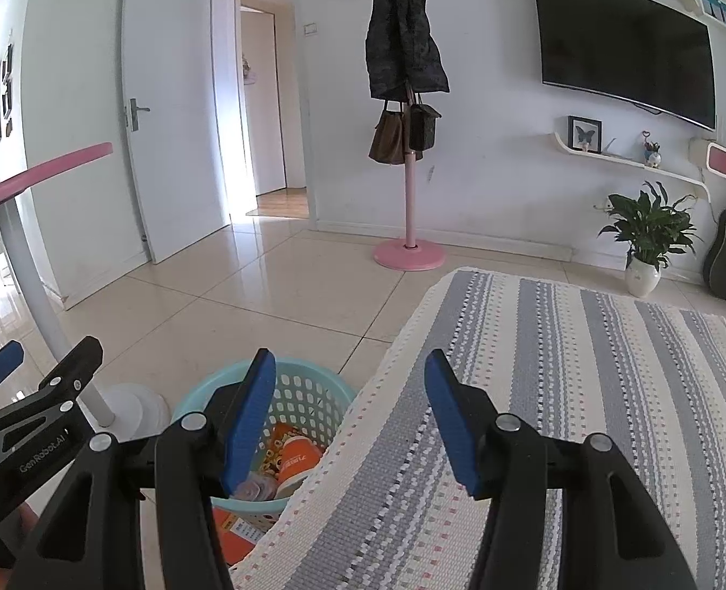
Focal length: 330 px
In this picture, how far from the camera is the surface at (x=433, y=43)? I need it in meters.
1.076 meters
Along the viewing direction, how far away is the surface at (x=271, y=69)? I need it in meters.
2.780 meters
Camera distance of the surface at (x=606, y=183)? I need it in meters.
1.294 meters
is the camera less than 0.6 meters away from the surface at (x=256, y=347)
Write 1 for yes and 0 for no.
0
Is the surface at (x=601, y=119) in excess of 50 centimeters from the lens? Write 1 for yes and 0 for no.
1
